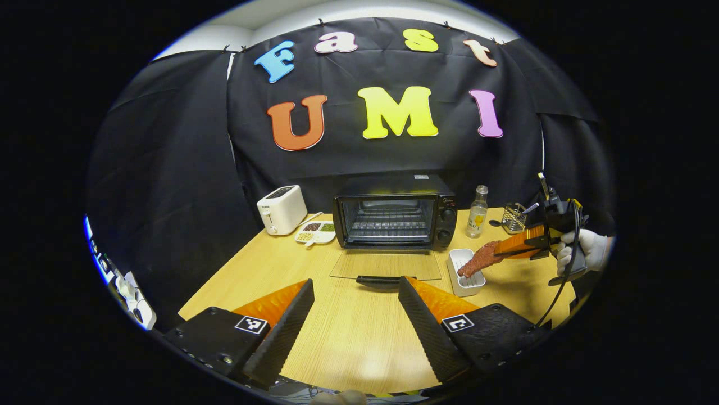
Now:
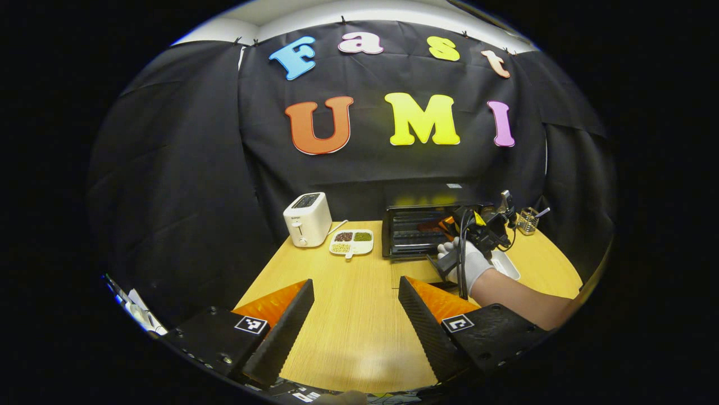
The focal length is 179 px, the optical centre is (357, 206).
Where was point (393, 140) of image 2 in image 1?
[366, 134]
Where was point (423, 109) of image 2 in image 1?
[397, 101]
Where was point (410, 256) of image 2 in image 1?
[366, 248]
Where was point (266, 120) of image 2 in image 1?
[251, 121]
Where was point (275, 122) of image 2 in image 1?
[259, 122]
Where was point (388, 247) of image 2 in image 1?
[342, 237]
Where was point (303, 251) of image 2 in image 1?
[274, 238]
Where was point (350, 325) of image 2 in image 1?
hidden
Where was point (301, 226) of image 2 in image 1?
[270, 215]
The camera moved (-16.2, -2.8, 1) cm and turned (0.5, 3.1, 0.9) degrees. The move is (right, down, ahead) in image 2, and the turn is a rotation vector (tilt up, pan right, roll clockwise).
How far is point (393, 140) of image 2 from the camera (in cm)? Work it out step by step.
Match in image 1: (366, 134)
Lens distortion: too large to triangulate
Estimated depth ~ 72.8 cm
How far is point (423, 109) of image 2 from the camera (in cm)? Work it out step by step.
Match in image 1: (397, 101)
Lens distortion: too large to triangulate
Estimated depth ~ 66.0 cm
